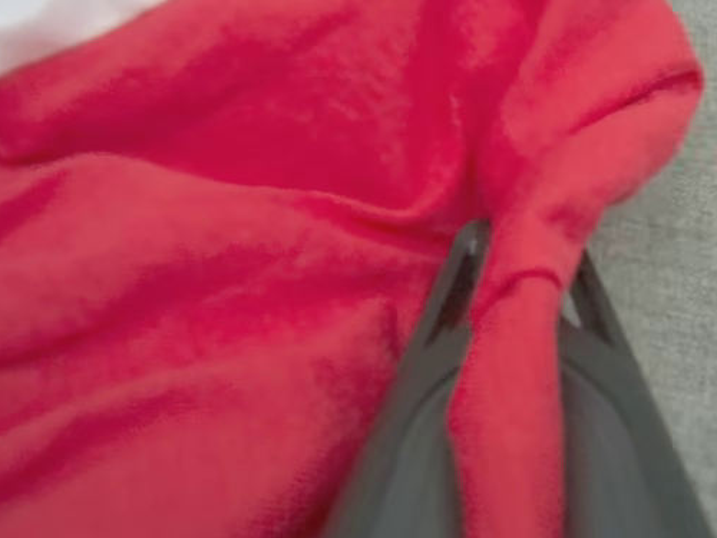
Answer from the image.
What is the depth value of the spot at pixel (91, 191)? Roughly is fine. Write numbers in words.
One hundred twenty-two millimetres.
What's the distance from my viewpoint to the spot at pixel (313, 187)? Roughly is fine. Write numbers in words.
One hundred twenty millimetres.
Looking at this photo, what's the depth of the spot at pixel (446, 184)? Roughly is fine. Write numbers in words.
One hundred twelve millimetres.
